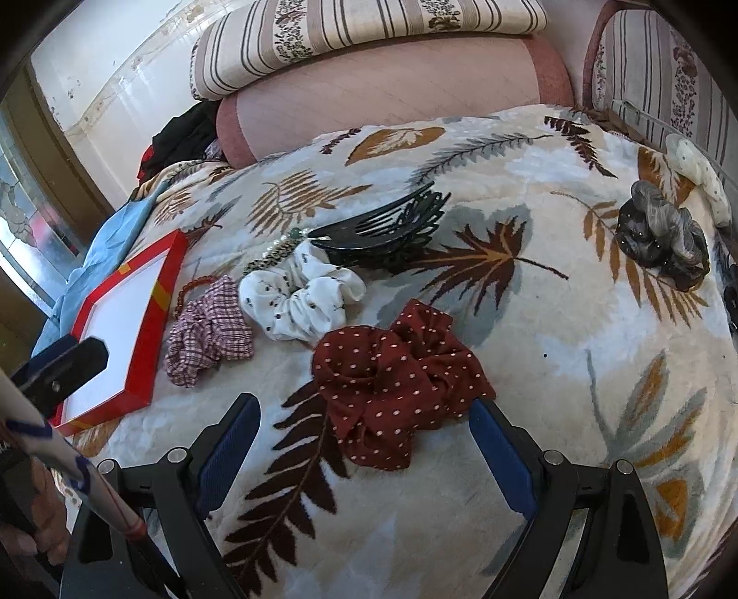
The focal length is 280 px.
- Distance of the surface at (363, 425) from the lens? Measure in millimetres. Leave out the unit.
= 115
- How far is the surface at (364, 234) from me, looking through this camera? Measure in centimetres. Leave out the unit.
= 19.4
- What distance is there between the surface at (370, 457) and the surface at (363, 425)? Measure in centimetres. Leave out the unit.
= 1.5
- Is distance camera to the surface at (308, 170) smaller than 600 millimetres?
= Yes.
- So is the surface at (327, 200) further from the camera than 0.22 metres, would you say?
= Yes.
